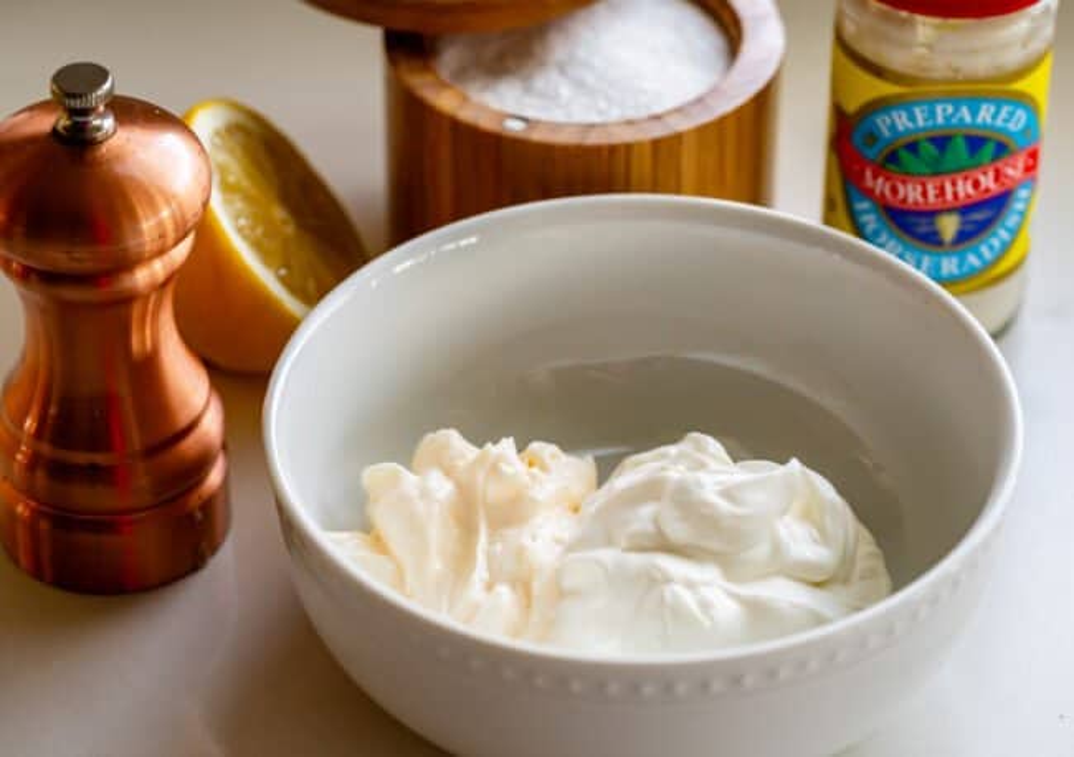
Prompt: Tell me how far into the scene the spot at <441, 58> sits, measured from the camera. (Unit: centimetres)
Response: 75.9 centimetres

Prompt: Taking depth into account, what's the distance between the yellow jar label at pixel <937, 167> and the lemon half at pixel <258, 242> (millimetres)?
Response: 152 millimetres

